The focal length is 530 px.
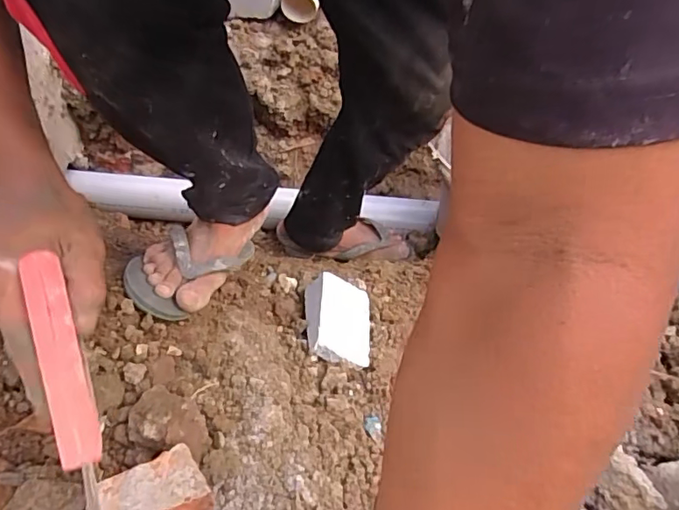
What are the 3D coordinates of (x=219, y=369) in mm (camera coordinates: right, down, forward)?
(-115, 109, 501)

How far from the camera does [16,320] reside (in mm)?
282

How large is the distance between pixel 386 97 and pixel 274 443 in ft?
1.370

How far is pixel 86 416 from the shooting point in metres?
0.287

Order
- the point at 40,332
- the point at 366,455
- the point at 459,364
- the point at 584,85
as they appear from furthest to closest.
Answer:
the point at 366,455, the point at 40,332, the point at 459,364, the point at 584,85

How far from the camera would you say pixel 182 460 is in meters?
0.392

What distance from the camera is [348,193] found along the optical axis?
819 millimetres

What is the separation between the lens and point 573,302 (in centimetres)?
16.8

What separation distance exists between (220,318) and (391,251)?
1.589ft

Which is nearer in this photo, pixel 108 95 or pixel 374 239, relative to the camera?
pixel 108 95

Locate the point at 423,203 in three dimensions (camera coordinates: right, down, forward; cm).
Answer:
(16.3, -10.1, 106.9)

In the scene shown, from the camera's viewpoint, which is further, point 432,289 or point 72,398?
point 72,398

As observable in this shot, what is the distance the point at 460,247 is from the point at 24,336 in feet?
0.784

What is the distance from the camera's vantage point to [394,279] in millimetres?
837

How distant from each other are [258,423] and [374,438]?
0.425ft

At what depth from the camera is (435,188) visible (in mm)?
1145

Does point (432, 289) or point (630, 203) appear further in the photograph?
point (432, 289)

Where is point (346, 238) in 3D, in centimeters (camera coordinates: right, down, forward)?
(1.0, -2.9, 98.1)

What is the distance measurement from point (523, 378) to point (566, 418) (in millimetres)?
17

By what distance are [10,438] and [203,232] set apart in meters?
0.289

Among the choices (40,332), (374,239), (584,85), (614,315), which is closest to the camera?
(584,85)

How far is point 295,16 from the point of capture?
3.522 feet

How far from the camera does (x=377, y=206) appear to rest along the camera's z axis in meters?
1.094
